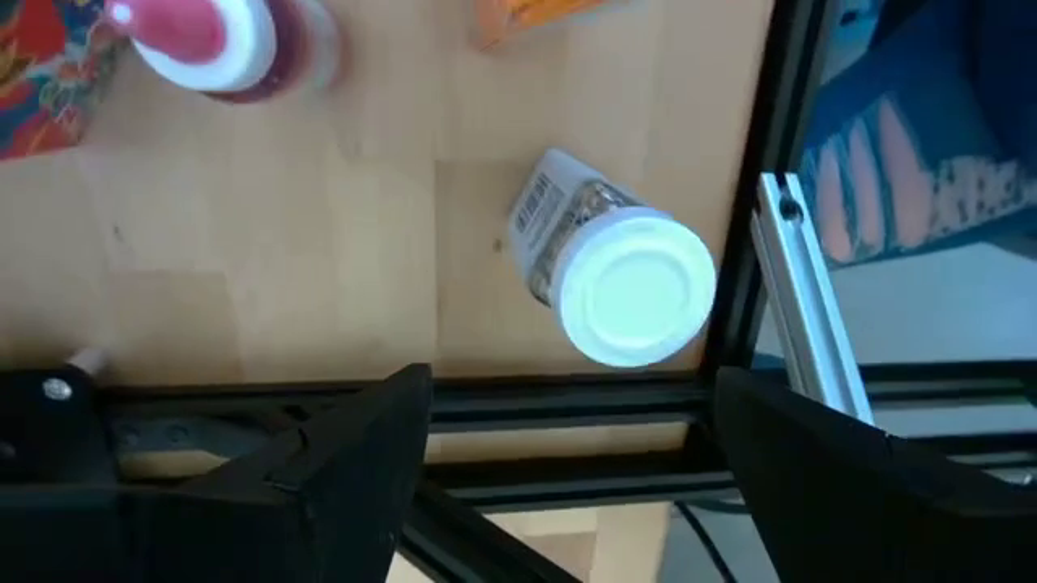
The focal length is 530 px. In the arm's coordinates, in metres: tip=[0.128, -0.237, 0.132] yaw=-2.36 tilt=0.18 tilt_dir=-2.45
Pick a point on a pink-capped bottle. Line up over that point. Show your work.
Pink-capped bottle: at (247, 51)
Going straight down, the gripper lands at: (492, 228)
Gap right in the picture ≈ -0.065 m
Gap up in the picture ≈ 0.068 m
Picture right, in the arm's axes = (cos(yaw), sin(yaw)) = (cos(-2.36), sin(-2.36)) = (-0.710, -0.704)
Picture up, in the arm's axes = (-sin(yaw), cos(yaw)) = (0.704, -0.710)
Move = gap right × picture right + gap up × picture up = -0.065 × (-0.710, -0.704) + 0.068 × (0.704, -0.710) = (0.094, -0.003) m
New position = tip + move = (0.128, -0.237) + (0.094, -0.003) = (0.222, -0.240) m
Distance to move = √(0.094² + (-0.003)²) = 0.094 m
Lined up to begin with (within 0.02 m)? 0.094 ≥ 0.02, so no
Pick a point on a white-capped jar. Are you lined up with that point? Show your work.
White-capped jar: at (613, 261)
Going straight down, the gripper lands at: (492, 228)
Gap right in the picture ≈ 0.020 m
Gap up in the picture ≈ 0.016 m, ignoring height (the point only appears below the landing spot because of the viewpoint)
Picture right, in the arm's axes = (cos(yaw), sin(yaw)) = (cos(-2.36), sin(-2.36)) = (-0.710, -0.704)
Picture up, in the arm's axes = (-sin(yaw), cos(yaw)) = (0.704, -0.710)
Move = gap right × picture right + gap up × picture up = 0.020 × (-0.710, -0.704) + 0.016 × (0.704, -0.710) = (-0.003, -0.025) m
New position = tip + move = (0.128, -0.237) + (-0.003, -0.025) = (0.125, -0.262) m
Distance to move = √((-0.003)² + (-0.025)²) = 0.025 m
Lined up (within 0.02 m)? 0.025 ≥ 0.02, so no
